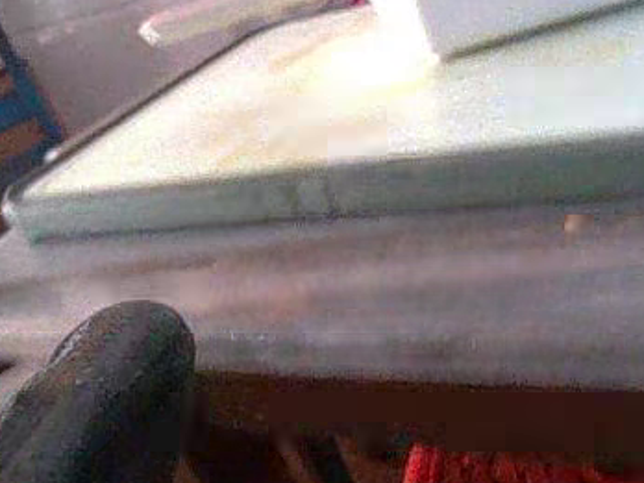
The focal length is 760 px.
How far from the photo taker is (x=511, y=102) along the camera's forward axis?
0.254 metres

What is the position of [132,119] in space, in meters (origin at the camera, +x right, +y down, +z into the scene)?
(-0.103, -0.066, 0.431)

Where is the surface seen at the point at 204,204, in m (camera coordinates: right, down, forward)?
(-0.046, -0.014, 0.306)

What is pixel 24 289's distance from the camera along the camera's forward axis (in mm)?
322

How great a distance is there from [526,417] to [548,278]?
0.037m

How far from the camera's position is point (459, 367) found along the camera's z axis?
0.608ft

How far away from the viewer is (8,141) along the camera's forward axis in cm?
99.1

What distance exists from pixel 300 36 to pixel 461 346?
0.318 metres

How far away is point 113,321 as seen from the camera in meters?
0.093

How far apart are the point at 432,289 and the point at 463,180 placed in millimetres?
48

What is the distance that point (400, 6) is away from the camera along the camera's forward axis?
0.327m

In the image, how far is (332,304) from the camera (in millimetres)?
220

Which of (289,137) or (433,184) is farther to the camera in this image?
(289,137)

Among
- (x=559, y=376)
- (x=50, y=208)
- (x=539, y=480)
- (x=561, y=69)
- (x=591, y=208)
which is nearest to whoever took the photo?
(x=559, y=376)

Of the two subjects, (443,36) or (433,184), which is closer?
(433,184)

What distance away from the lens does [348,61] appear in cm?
36.9

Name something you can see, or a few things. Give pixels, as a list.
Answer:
- green board [535,117]

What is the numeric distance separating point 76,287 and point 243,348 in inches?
4.15
